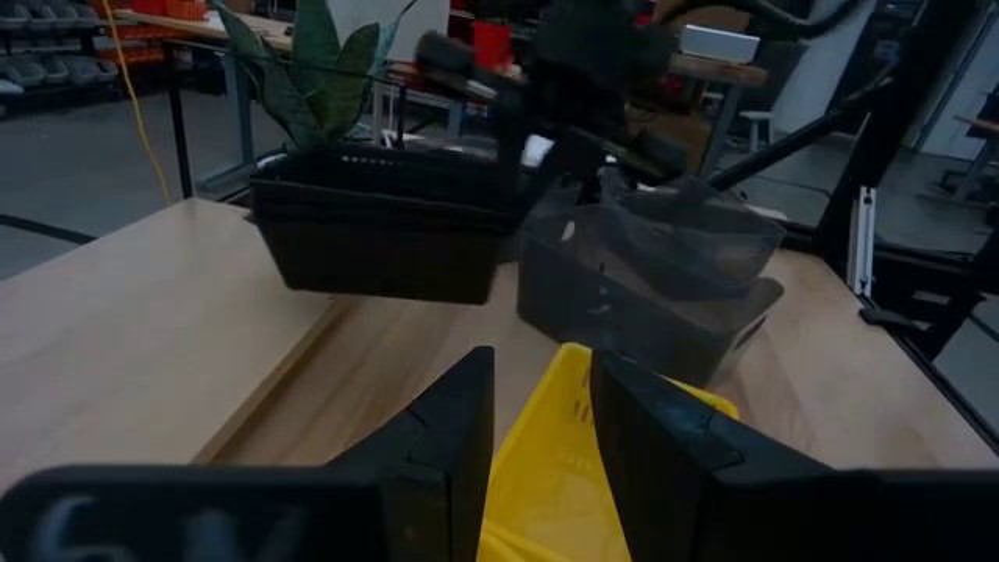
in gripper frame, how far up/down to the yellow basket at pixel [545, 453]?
0.15 m down
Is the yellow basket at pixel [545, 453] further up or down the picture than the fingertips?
down
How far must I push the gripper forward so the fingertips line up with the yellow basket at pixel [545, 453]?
around 0.17 m
